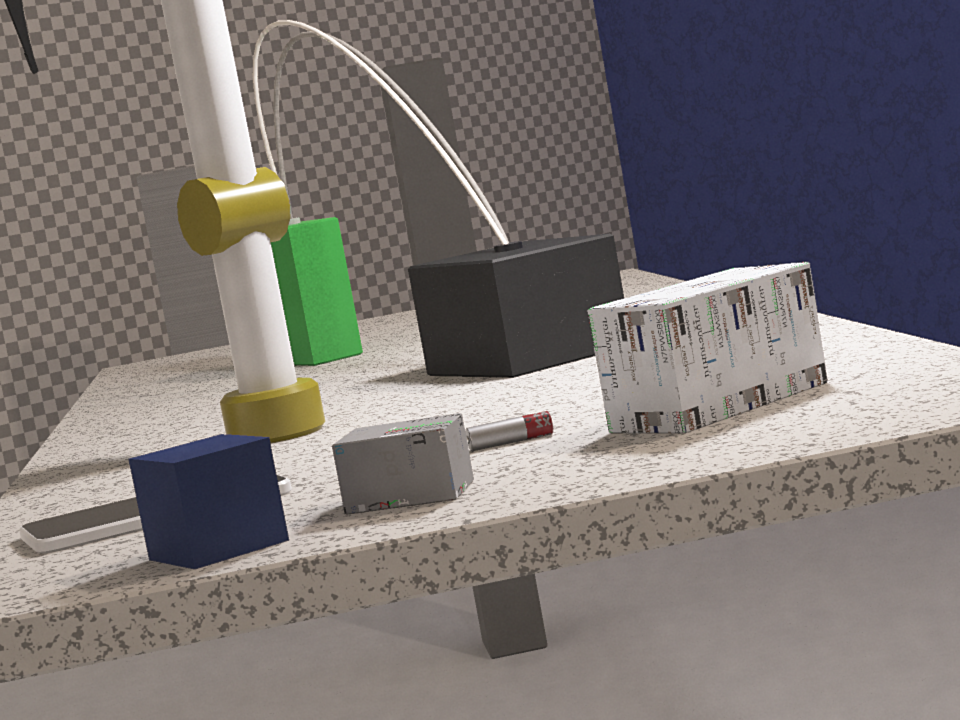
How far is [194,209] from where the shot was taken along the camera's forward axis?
49.66 inches

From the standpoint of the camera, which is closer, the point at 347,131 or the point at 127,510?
the point at 127,510

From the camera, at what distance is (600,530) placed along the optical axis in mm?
891

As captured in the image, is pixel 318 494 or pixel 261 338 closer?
pixel 318 494

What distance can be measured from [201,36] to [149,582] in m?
0.485

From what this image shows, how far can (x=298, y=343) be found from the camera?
1721 mm

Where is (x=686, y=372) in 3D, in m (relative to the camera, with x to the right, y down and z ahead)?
(0.113, 0.007, 1.022)

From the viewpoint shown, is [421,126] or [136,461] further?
[421,126]

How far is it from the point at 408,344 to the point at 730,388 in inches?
28.81

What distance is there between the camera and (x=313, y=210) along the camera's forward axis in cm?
509.3

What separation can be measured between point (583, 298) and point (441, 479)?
0.483 metres

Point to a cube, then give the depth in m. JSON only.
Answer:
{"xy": [209, 500], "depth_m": 0.898}

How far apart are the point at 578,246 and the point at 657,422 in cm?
39.2

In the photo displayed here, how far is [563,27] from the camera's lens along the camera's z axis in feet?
18.385

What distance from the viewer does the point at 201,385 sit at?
5.624 ft

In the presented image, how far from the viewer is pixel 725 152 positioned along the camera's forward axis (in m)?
5.352

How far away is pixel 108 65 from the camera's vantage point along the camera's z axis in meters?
4.745

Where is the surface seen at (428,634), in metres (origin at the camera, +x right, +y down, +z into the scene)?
(-0.097, 0.516, 3.500)
